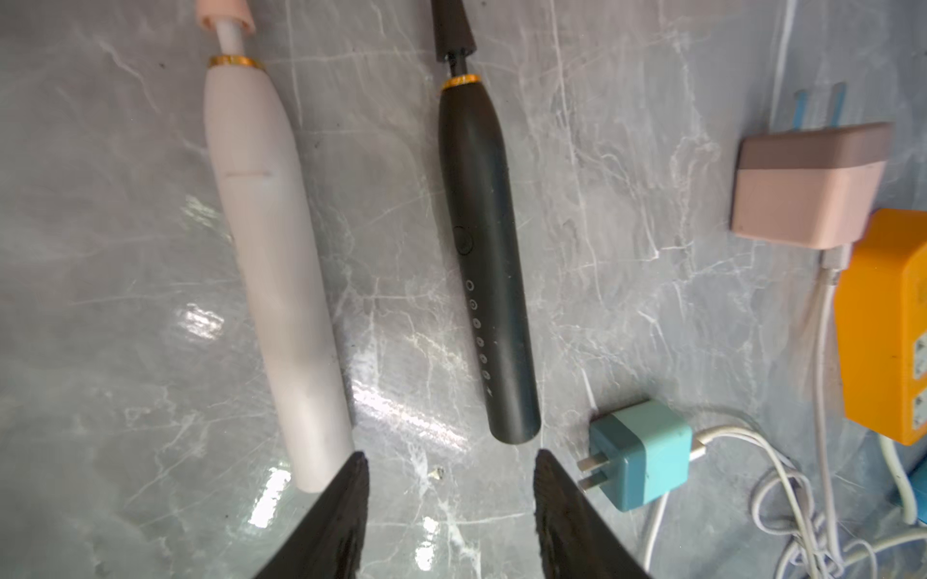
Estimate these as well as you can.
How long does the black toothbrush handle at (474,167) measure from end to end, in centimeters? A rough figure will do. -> 14 cm.
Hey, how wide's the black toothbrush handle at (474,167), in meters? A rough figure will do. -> 0.02 m.
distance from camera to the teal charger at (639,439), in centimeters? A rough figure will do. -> 17 cm.
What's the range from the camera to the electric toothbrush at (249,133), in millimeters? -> 91 mm.
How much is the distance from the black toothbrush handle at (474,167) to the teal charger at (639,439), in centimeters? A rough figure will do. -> 15 cm.
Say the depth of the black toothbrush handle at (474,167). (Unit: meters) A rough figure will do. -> 0.11 m.
